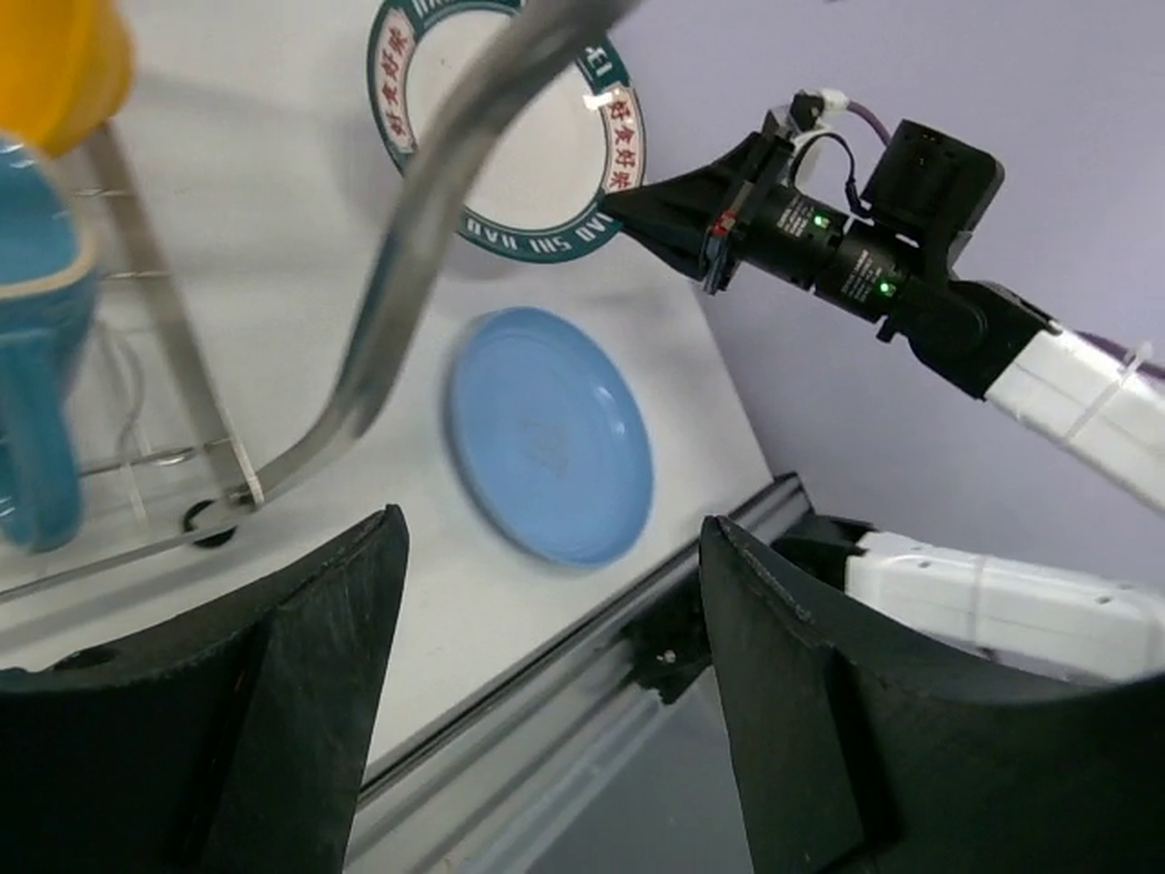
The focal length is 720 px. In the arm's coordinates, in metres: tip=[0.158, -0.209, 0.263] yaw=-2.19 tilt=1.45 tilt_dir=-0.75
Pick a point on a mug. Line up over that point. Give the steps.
Mug: pixel (46, 237)
Where the gripper would land: (133, 675)
Error right in the image ≈ -0.095 m
Error up in the image ≈ 0.081 m
Image right, in the arm's axes = (cos(yaw), sin(yaw)) = (cos(-2.19), sin(-2.19)) = (-0.580, -0.814)
Image up, in the arm's axes = (-sin(yaw), cos(yaw)) = (0.814, -0.580)
Move = error right × image right + error up × image up = -0.095 × (-0.580, -0.814) + 0.081 × (0.814, -0.580) = (0.121, 0.030) m
Target = tip + move = (0.158, -0.209) + (0.121, 0.030) = (0.279, -0.179) m
Distance to move = √(0.121² + 0.030²) = 0.125 m
Already lined up (within 0.02 m)? 0.125 ≥ 0.02, so no
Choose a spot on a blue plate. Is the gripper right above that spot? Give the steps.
Blue plate: pixel (548, 436)
Where the gripper would land: (133, 675)
Error right in the image ≈ 0.227 m
Error up in the image ≈ 0.209 m
Image right, in the arm's axes = (cos(yaw), sin(yaw)) = (cos(-2.19), sin(-2.19)) = (-0.580, -0.814)
Image up, in the arm's axes = (-sin(yaw), cos(yaw)) = (0.814, -0.580)
Move = error right × image right + error up × image up = 0.227 × (-0.580, -0.814) + 0.209 × (0.814, -0.580) = (0.038, -0.306) m
Target = tip + move = (0.158, -0.209) + (0.038, -0.306) = (0.196, -0.515) m
Distance to move = √(0.038² + (-0.306)²) = 0.308 m
Lined up (within 0.02 m)? 0.308 ≥ 0.02, so no
